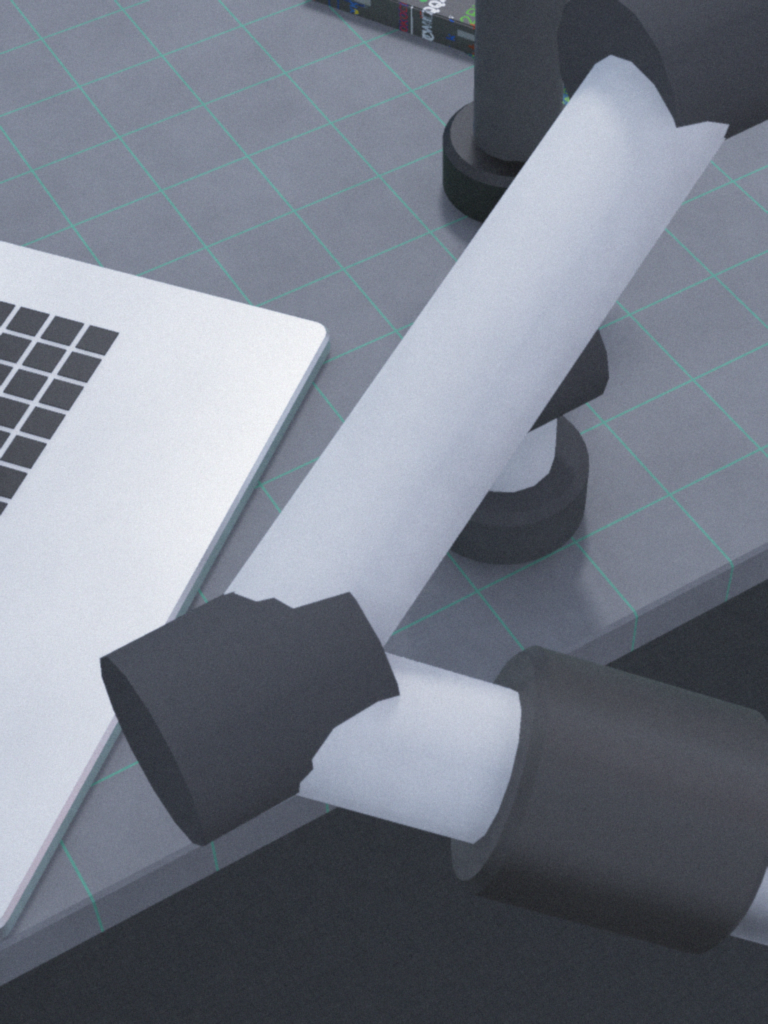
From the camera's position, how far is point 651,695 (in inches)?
19.74

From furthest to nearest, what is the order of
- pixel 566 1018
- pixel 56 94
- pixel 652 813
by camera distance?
pixel 566 1018
pixel 56 94
pixel 652 813

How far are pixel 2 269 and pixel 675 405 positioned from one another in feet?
1.122

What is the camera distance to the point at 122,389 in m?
0.870

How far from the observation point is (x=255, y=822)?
2.435 ft

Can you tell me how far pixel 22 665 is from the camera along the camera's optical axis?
0.771 m

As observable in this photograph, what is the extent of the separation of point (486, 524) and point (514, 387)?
0.940 ft

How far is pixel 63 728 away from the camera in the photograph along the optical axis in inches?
29.58

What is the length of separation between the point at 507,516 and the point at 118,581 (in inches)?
6.74

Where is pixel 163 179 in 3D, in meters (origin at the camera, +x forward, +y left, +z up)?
(0.982, 0.118, 0.178)

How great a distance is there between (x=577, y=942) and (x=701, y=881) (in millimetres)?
1182

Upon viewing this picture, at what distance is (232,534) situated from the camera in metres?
0.828

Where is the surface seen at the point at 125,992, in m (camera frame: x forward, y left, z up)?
(1.611, 0.227, -0.422)

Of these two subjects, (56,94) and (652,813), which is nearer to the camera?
(652,813)

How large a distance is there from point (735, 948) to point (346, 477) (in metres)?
1.238

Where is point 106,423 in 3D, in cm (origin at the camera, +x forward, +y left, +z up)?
(85.6, 12.9, 4.1)

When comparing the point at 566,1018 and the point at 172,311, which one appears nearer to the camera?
the point at 172,311

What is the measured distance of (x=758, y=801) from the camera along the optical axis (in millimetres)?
489

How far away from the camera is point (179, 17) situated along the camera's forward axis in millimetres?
1072

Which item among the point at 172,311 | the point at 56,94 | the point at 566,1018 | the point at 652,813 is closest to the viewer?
the point at 652,813

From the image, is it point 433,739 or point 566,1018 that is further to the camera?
point 566,1018

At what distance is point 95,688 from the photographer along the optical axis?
763mm

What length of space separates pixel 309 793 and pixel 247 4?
0.696 meters
